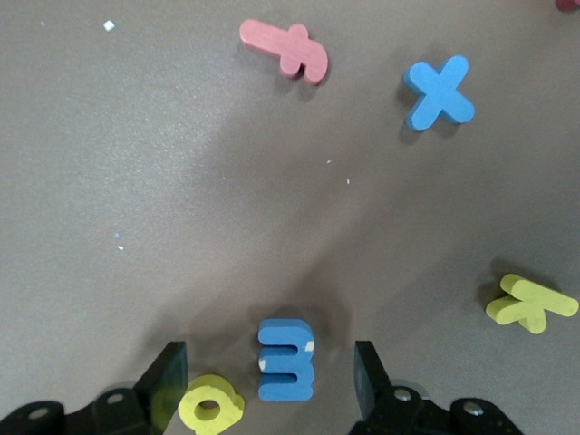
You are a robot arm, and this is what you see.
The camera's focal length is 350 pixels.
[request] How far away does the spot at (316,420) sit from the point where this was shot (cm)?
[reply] Somewhere near 16.6 centimetres.
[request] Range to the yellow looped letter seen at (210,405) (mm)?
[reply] That's 161 millimetres.
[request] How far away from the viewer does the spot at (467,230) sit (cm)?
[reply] The depth is 15.0 centimetres.
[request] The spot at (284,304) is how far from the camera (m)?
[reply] 0.153 metres, roughly.
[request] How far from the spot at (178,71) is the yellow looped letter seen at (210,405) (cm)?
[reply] Straight line: 14.5 centimetres.
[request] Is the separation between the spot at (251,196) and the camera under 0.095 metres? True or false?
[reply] false
